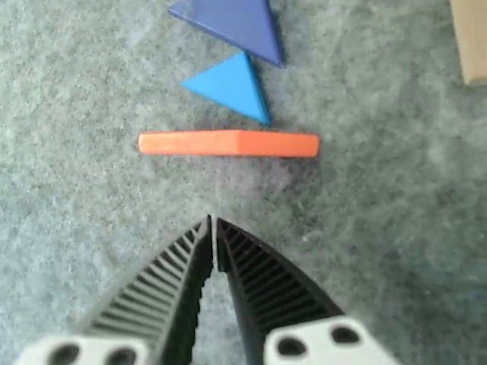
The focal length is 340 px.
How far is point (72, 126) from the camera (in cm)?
21.2
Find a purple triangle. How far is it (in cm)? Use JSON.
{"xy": [232, 20], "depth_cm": 16.6}
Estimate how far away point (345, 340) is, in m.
0.074
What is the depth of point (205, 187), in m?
0.178
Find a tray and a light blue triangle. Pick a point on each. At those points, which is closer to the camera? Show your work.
Tray: at (472, 38), depth ≈ 12.7 cm
Light blue triangle: at (229, 84), depth ≈ 16.6 cm
Compare the depths: 12.7 < 16.6
Closer: tray
